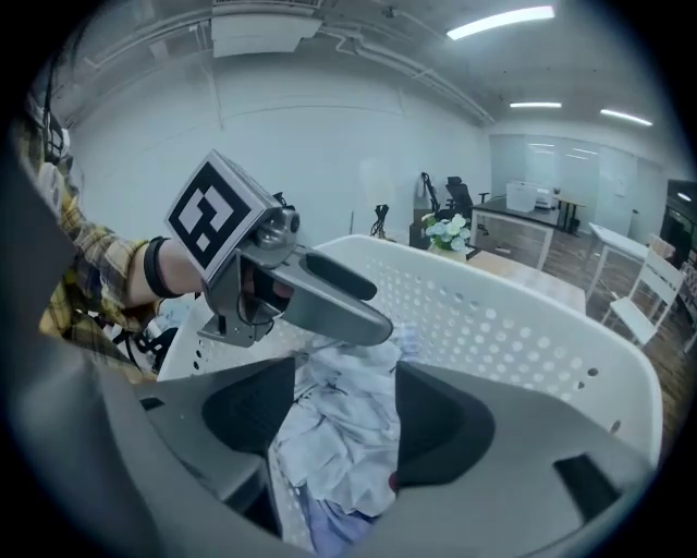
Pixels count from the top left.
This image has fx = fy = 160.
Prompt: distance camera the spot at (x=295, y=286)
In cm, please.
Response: 12 cm

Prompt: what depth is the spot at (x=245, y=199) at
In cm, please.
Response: 10 cm

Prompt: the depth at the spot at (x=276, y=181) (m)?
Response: 1.52 m

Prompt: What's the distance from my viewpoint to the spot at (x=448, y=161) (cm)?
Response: 268 cm

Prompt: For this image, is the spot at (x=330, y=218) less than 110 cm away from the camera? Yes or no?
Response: no

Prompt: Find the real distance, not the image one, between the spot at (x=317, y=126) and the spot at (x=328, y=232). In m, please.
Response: 1.29 m

